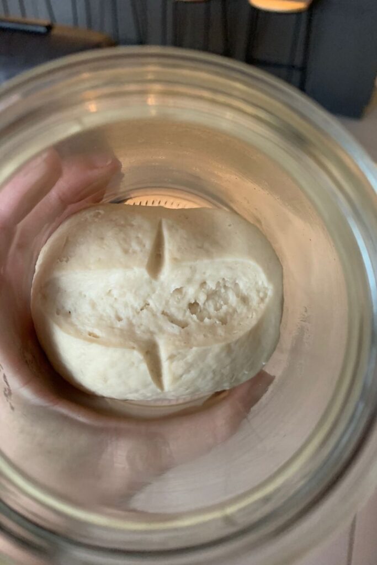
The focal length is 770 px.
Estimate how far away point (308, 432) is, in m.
0.20
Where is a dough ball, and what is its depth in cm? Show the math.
Position in the image: (157, 300)
Edges: (31, 300), (281, 302)
Size in the image = √((281 - 31)² + (302 - 300)²) = 250 px
Real size ≈ 6.3 cm
Depth = focal length × real size / size in the image = 770 × 6.3 / 250 = 19.4 cm
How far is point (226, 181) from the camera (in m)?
0.22
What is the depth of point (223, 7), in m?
0.21
